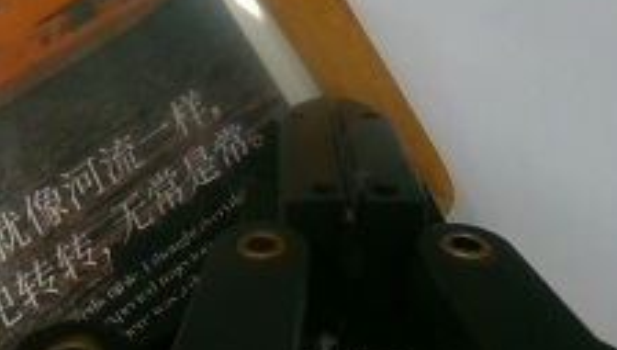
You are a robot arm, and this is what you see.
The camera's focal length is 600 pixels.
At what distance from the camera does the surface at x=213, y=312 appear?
Roughly 2.4 inches from the viewpoint.
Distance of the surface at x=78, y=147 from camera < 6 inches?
Yes.
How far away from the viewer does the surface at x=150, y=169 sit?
The camera is 4.4 inches from the surface at x=150, y=169.
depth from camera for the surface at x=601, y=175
That's 5.9 inches.
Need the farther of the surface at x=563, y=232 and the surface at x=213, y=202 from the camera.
I think the surface at x=563, y=232.
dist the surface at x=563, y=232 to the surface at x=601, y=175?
Looks like 0.8 inches.
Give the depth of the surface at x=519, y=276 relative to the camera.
Approximately 2.7 inches.
